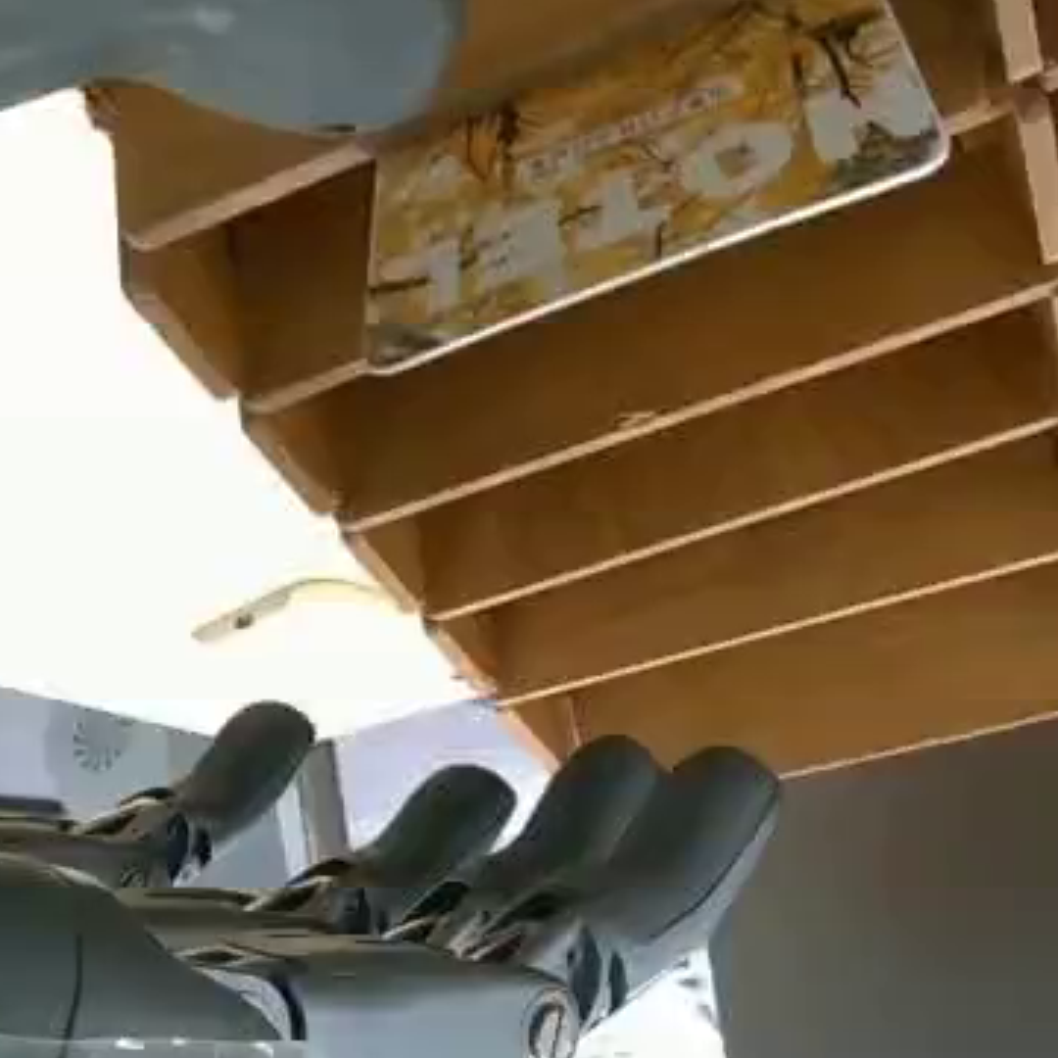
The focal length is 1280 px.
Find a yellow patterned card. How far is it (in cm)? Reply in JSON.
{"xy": [653, 148], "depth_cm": 12.0}
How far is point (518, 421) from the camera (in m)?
0.180
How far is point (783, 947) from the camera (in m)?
0.306
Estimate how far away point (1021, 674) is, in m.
0.212
